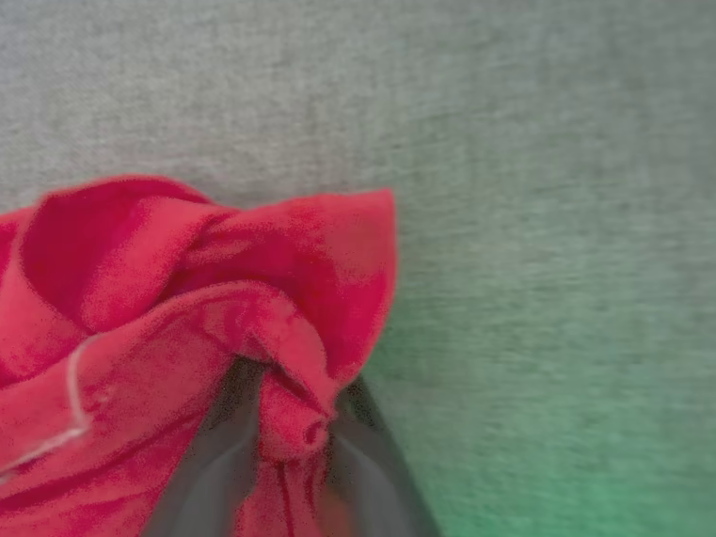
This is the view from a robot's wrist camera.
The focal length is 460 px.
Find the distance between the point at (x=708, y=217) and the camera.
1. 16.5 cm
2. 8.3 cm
2. 8.3 cm
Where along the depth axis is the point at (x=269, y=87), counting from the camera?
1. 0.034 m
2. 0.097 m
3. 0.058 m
2. 0.097 m
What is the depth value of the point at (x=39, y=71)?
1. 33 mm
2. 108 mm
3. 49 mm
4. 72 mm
2. 108 mm
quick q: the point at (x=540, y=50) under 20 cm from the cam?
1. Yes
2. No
1. Yes
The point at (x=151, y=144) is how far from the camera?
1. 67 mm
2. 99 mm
2. 99 mm
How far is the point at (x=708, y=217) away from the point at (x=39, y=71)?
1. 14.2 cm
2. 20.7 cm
1. 14.2 cm
